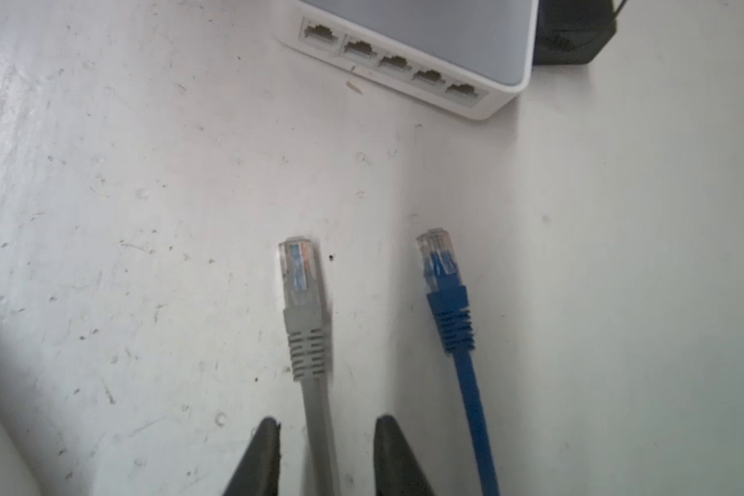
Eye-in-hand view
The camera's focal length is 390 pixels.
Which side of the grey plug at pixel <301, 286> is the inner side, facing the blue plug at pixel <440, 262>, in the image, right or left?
right
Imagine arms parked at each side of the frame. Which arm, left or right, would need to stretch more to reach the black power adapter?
left
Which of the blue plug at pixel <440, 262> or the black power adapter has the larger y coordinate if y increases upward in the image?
the black power adapter
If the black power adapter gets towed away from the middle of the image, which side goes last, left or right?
left
